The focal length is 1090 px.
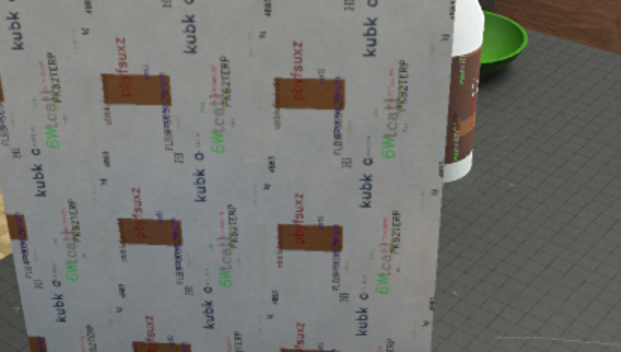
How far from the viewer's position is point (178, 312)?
0.520 m

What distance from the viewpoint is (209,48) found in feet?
1.460

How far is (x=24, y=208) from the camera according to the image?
1.619 feet

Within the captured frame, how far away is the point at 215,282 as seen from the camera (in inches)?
20.04

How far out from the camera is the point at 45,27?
44.4 centimetres

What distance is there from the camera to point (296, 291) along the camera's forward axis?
50.9cm
